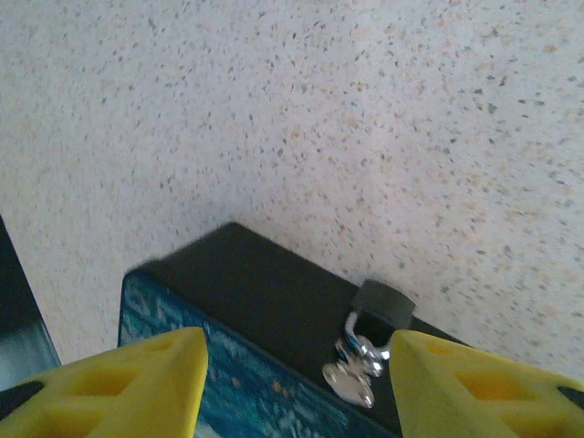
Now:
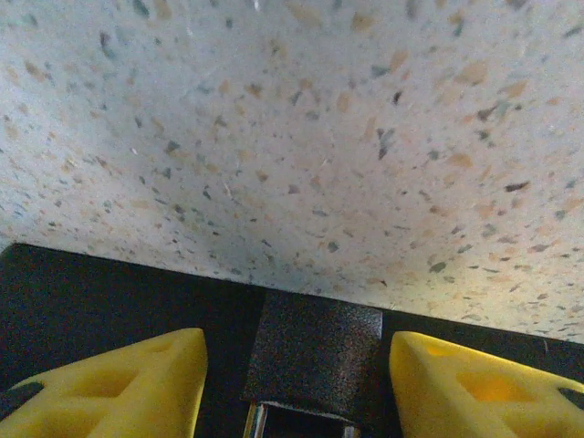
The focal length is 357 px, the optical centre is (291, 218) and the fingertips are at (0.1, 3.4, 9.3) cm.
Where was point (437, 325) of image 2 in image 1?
[436, 330]
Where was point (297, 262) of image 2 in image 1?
[380, 270]
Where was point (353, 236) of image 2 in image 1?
[413, 261]
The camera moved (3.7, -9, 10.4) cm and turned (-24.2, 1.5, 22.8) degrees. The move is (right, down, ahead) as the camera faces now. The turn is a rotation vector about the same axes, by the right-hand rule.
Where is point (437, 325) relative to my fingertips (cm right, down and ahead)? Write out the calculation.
In image 1: (436, 330)
Lens distortion: small
With the camera's turn undone = (436, 330) rotated by (24.2, -1.5, -22.8) degrees = (426, 117)
Shift in y = 117 - 325 = -208 px
Pixels from centre = 117 - 218 = -101 px
Depth = (focal length × move down - pixels from centre × move ahead) / shift = (357 × (-9) - (-101) × 10.4) / (-208) = (-3213 - (-1050.4)) / (-208) = -2162.6 / (-208) = 10.4 cm
Right of the camera = (x - centre x) × depth / focal length = (437 - 291) × 10.4 / 357 = 4.3 cm
Down from the camera = (y - centre y) × depth / focal length = (325 - 218) × 10.4 / 357 = 3.1 cm
Offset = (right, down, depth) - fingertips = (4.3, 3.1, 10.4) - (0.1, 3.4, 9.3) = (4.2, -0.3, 1.1) cm
Would closing now pinch that exact spot? maybe
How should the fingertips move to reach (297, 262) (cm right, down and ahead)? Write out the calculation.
In image 1: (380, 270)
Lens distortion: small
With the camera's turn undone = (380, 270) rotated by (24.2, -1.5, -22.8) degrees = (357, 81)
Shift in y = 81 - 262 = -181 px
Pixels from centre = 81 - 218 = -137 px
Depth = (focal length × move down - pixels from centre × move ahead) / shift = (357 × (-9) - (-137) × 10.4) / (-181) = (-3213 - (-1424.8)) / (-181) = -1788.2 / (-181) = 9.9 cm
Right of the camera = (x - centre x) × depth / focal length = (297 - 291) × 9.9 / 357 = 0.2 cm
Down from the camera = (y - centre y) × depth / focal length = (262 - 218) × 9.9 / 357 = 1.2 cm
Offset = (right, down, depth) - fingertips = (0.2, 1.2, 9.9) - (0.1, 3.4, 9.3) = (0.1, -2.2, 0.6) cm
Would closing now pinch that exact spot? no
